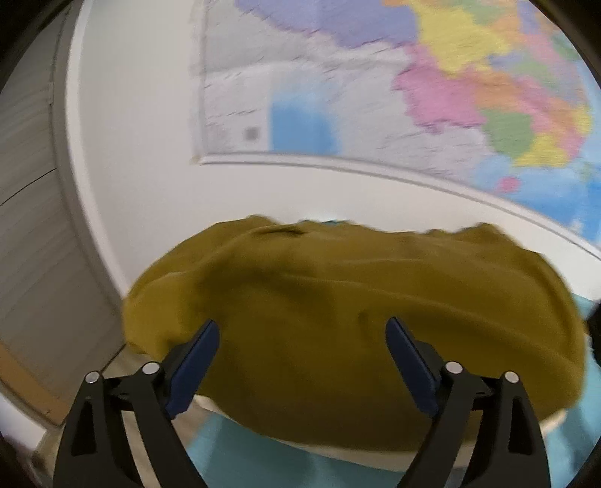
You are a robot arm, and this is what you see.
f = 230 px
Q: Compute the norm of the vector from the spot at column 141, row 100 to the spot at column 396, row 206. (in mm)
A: 559 mm.
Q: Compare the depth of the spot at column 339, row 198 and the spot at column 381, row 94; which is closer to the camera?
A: The spot at column 381, row 94.
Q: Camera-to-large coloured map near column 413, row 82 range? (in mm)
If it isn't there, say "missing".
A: 199 mm.
